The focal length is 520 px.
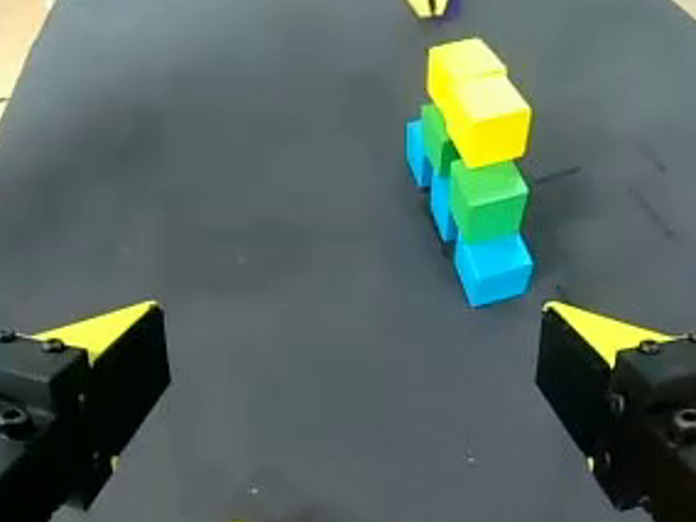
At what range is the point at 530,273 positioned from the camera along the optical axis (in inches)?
10.57

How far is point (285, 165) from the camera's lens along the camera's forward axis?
1.084 feet

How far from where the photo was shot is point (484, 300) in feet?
0.84

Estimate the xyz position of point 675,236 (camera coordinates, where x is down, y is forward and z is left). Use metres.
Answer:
(-0.004, 0.267, -0.194)

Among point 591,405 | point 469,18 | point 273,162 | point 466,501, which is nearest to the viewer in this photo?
point 591,405

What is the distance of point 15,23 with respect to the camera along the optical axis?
2.09 metres

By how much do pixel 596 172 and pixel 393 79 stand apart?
166 mm

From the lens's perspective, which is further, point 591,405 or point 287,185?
point 287,185

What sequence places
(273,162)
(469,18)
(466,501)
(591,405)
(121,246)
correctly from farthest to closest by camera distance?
(469,18), (273,162), (121,246), (466,501), (591,405)

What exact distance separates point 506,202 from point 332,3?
12.57 inches

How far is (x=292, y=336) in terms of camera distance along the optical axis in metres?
0.26

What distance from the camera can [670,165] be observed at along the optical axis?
29.7 centimetres

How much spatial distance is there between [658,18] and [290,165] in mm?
379

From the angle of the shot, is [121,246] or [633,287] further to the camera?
[121,246]

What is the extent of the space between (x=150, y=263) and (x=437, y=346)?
16.9cm

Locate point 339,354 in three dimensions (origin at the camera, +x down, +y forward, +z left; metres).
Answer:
(0.047, 0.256, 0.004)

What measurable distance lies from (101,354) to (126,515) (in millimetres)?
181

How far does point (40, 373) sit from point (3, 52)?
262.4cm

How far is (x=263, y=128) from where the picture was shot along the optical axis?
352mm

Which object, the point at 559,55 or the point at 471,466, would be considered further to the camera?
the point at 559,55

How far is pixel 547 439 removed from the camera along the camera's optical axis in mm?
218

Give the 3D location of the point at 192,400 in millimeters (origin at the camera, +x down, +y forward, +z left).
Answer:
(73, 246, 76)

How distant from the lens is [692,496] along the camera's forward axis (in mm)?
47
